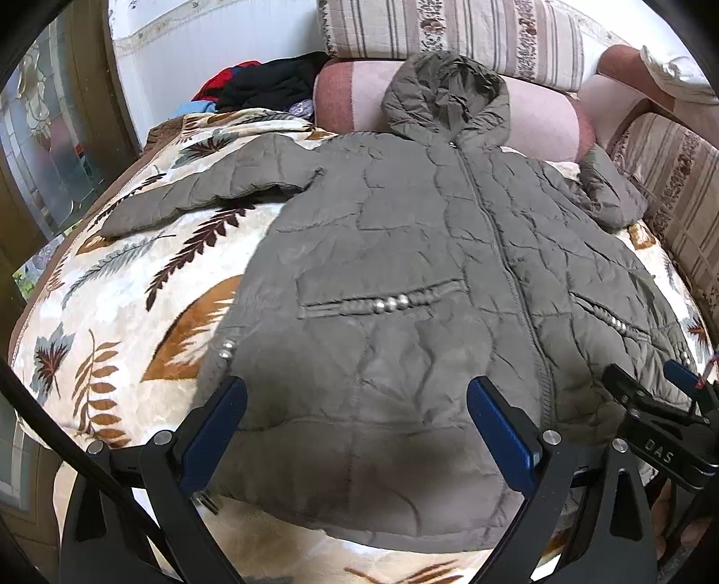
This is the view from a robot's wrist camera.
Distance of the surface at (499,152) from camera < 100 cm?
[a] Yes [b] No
a
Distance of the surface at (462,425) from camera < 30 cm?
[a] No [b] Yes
b
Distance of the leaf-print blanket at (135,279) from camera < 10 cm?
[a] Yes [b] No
b
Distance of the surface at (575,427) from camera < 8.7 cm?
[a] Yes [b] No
b
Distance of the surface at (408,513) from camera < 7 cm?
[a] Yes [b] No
b
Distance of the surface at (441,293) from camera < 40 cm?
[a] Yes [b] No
a
